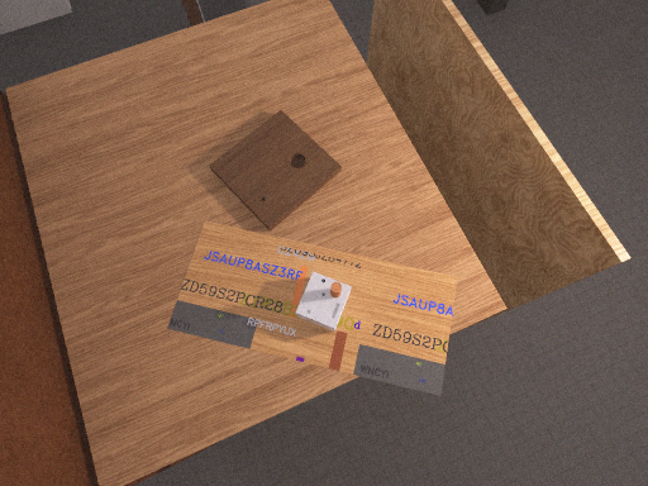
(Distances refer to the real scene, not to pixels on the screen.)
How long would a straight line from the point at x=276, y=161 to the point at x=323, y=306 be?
around 34.1 centimeters
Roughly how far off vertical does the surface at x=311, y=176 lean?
around 90 degrees
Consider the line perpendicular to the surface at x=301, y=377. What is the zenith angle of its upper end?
around 0 degrees
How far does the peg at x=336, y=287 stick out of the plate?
around 4.8 centimeters
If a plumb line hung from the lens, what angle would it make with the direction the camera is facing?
around 19 degrees
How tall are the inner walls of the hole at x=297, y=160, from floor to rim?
around 1.6 centimeters
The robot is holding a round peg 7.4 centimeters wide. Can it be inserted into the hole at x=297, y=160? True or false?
false
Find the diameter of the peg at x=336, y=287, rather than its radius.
around 2.0 centimeters
